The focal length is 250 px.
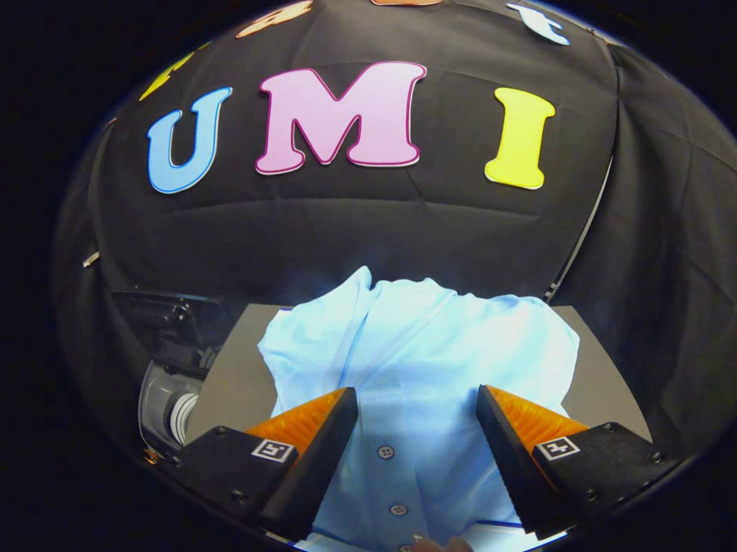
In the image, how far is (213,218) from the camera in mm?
537

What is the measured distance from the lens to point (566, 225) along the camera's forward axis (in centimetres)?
50.7

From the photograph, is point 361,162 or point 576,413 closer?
point 576,413

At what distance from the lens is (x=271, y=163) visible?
46.7 cm

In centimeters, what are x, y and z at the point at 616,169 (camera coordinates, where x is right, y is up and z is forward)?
(64.3, 36.3, 36.5)

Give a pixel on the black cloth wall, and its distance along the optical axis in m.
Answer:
(382,229), 0.553 m

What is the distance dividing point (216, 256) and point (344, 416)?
2.134ft

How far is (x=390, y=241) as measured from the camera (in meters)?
0.569

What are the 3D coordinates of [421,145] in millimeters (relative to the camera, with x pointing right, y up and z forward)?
(91, 305, 437)

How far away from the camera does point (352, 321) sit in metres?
0.177

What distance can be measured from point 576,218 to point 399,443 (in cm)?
72.2

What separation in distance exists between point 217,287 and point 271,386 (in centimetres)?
61.9

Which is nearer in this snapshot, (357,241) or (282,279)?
(357,241)

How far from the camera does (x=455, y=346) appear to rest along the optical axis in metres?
0.150

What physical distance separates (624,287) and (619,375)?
1.671 feet

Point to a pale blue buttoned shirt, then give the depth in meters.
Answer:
[421, 345], 0.155 meters

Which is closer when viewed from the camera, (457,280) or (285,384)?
(285,384)

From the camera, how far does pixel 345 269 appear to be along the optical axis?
24.21 inches

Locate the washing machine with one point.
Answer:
(166, 405)

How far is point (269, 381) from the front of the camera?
6.98 inches
